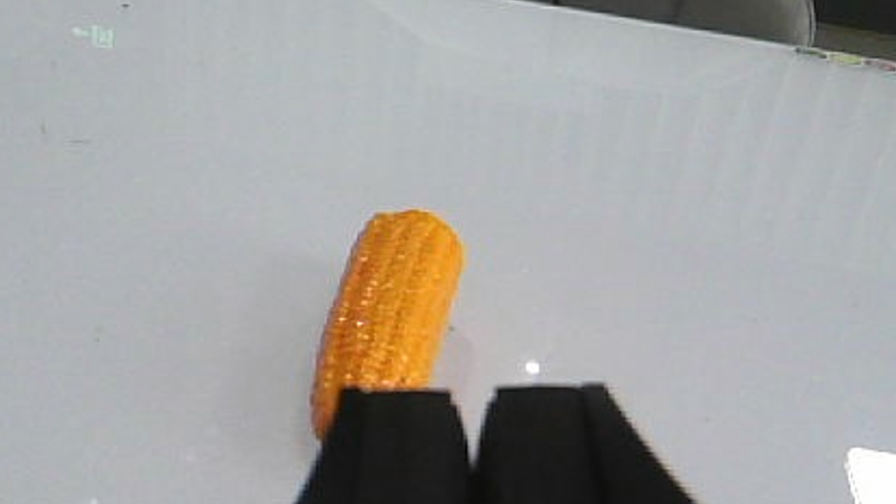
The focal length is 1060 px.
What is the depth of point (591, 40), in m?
0.83
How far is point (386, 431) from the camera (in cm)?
10.2
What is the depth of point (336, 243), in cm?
49.9
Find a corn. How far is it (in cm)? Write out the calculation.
Position in the image: (388, 316)
Edge pixels: (329, 310), (443, 346)
Span in pixels = √((443 - 329)² + (346 - 310)²) = 120 px
Physical span ≈ 4.4 cm
Depth = focal length · physical span / span in pixels = 1060 · 4.4 / 120 = 38.9 cm
